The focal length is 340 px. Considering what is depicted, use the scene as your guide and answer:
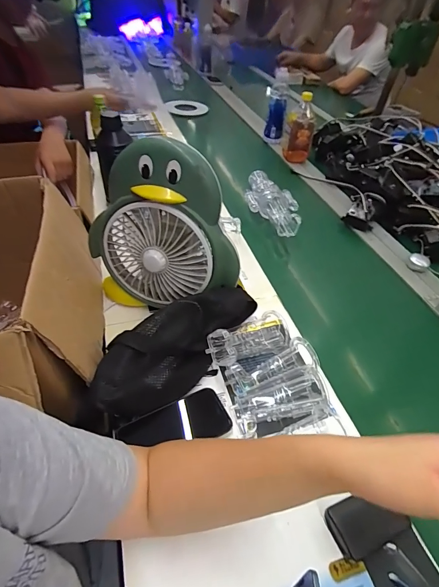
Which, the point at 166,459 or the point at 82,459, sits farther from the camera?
the point at 166,459

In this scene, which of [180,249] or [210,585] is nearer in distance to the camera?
[210,585]

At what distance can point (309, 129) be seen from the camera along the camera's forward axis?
1.067m

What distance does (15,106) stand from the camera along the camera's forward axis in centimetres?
98.1

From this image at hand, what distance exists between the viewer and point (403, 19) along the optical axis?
3.729 ft

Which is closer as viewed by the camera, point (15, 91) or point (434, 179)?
point (434, 179)

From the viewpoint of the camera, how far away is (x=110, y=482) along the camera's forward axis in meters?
0.308

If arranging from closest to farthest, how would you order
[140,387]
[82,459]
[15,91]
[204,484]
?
[82,459], [204,484], [140,387], [15,91]

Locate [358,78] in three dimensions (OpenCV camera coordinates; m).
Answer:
(0.745, -1.157, 1.819)

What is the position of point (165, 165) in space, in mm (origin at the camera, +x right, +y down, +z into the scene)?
(-75, -177, 465)

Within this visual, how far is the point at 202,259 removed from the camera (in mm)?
527

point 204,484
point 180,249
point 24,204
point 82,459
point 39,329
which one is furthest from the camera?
point 24,204

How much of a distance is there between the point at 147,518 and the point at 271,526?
151 millimetres

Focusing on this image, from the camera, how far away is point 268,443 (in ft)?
1.014

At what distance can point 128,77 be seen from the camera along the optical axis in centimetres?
167.6

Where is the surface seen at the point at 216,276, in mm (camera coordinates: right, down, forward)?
(-6, -28, 549)

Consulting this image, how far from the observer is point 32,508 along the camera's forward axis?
257mm

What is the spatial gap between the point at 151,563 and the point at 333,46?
2.628 meters

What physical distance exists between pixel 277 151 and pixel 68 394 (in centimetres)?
114.2

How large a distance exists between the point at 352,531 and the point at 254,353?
0.808ft

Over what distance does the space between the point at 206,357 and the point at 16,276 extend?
455mm

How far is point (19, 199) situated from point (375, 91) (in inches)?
76.95

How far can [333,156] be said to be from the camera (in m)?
1.156
